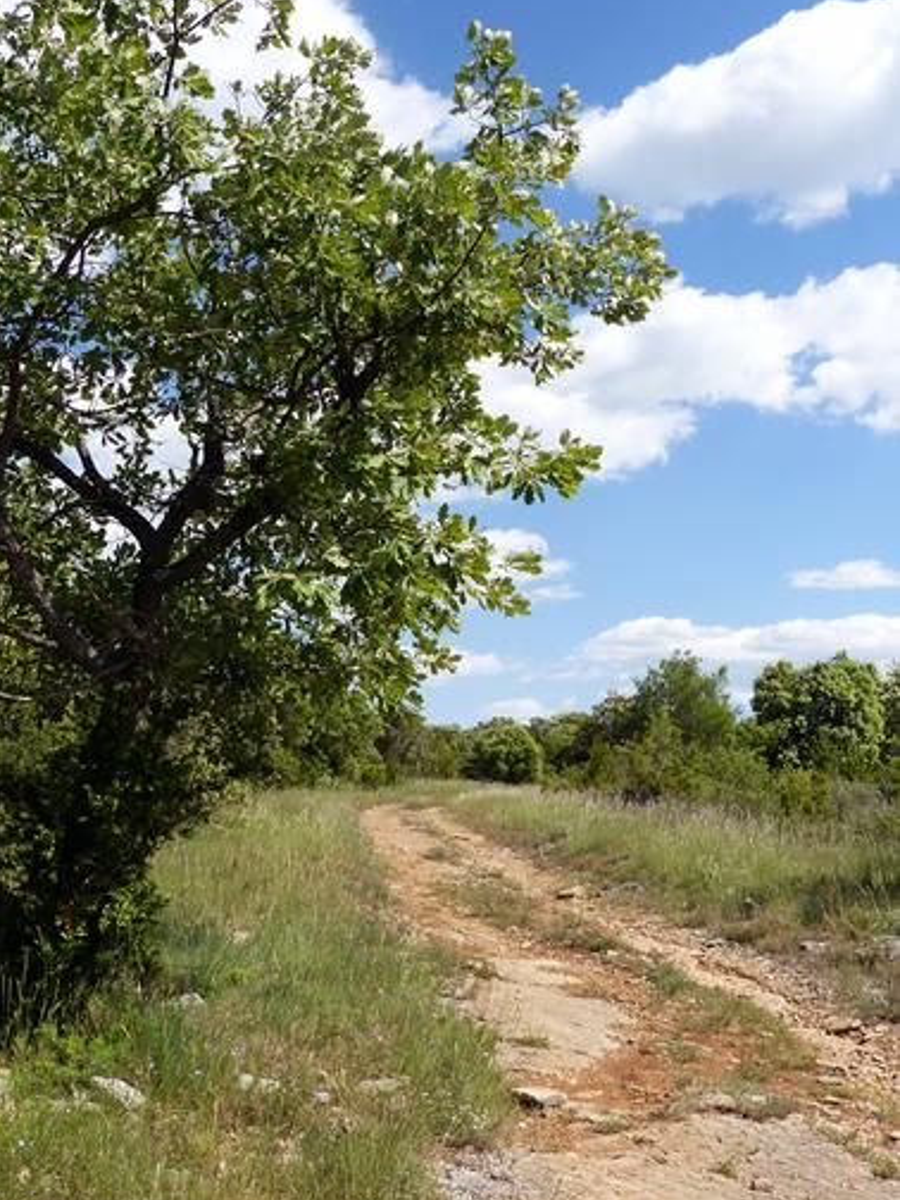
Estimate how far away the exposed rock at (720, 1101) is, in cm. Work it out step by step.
Edge pixels: (698, 1100), (738, 1105)
Actual span ≈ 24.4 cm
Span in the image = √((738 − 698)² + (1105 − 1100)²) = 40 px
Focal length ≈ 1180 px
Depth = focal length × actual span / span in the image = 1180 × 24.4 / 40 = 719.8 cm
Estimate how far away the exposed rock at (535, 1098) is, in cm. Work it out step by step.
Edge pixels: (512, 1097), (565, 1102)
Actual span ≈ 32.1 cm
Span in the image = √((565 − 512)² + (1102 − 1097)²) = 53 px
Depth = focal length × actual span / span in the image = 1180 × 32.1 / 53 = 714.7 cm
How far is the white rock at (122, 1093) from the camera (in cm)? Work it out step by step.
Edge pixels: (94, 1075), (142, 1109)
Actual span ≈ 29.5 cm
Span in the image = √((142 − 94)² + (1109 − 1075)²) = 59 px
Depth = focal length × actual span / span in the image = 1180 × 29.5 / 59 = 590.0 cm
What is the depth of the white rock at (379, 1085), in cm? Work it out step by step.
Edge pixels: (358, 1086), (405, 1085)
Actual span ≈ 26.4 cm
Span in the image = √((405 − 358)² + (1086 − 1085)²) = 47 px
Depth = focal length × actual span / span in the image = 1180 × 26.4 / 47 = 662.8 cm
